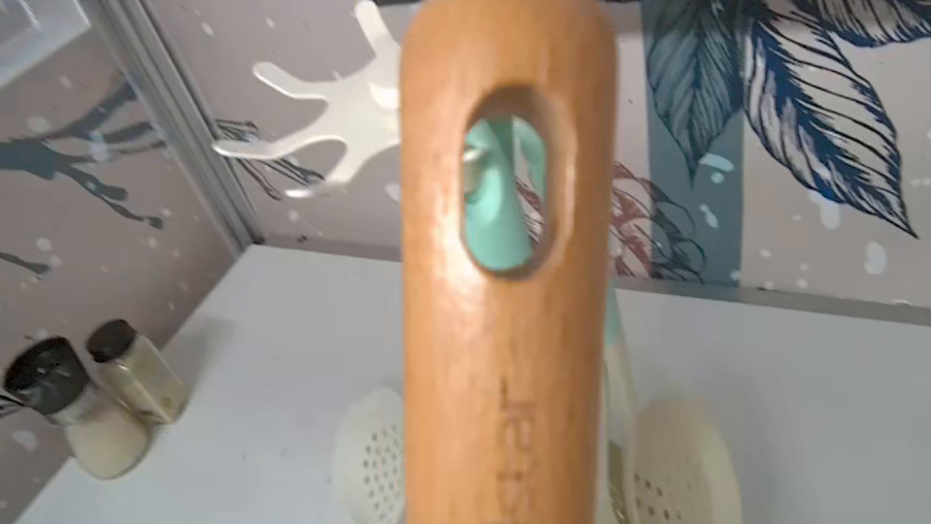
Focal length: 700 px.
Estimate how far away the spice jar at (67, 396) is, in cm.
61.6
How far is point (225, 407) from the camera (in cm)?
71.3
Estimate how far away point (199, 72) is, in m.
0.80
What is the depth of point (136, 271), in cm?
82.2
